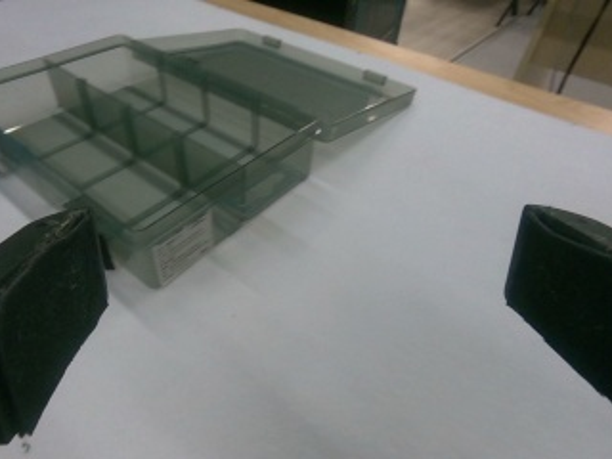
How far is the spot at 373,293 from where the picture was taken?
About 8.0 inches
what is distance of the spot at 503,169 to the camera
About 11.4 inches
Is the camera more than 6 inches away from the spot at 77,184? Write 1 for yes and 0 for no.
1
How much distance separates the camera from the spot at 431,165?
About 11.3 inches
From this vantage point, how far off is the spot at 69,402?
About 6.0 inches
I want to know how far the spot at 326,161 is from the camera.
About 11.2 inches
